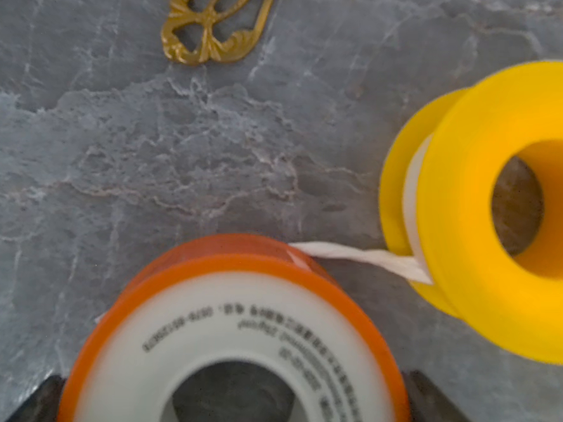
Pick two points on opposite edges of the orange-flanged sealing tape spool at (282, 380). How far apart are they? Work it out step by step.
True size ~ 6.2 cm
Opposite edges: (67, 380), (402, 380)
Size in pixels = 402 - 67 = 335 px
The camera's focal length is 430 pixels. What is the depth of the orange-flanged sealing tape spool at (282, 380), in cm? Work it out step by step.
Distance = focal length * true size / size in pixels = 430 * 6.2 / 335 = 8.0 cm
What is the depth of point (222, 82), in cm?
11.4
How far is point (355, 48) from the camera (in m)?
0.114
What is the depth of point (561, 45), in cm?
11.4
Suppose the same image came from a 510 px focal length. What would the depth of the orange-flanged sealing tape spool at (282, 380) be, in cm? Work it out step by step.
Distance = focal length * true size / size in pixels = 510 * 6.2 / 335 = 9.4 cm
